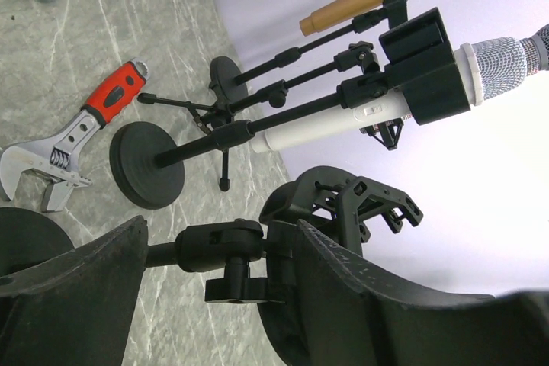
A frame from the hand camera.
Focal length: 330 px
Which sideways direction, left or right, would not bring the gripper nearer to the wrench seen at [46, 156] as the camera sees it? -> right
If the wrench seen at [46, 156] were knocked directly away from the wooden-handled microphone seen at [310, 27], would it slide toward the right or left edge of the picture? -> left
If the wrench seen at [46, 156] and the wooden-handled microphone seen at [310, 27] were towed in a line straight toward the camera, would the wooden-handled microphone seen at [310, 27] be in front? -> no
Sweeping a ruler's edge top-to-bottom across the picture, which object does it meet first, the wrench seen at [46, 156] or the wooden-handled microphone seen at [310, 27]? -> the wooden-handled microphone
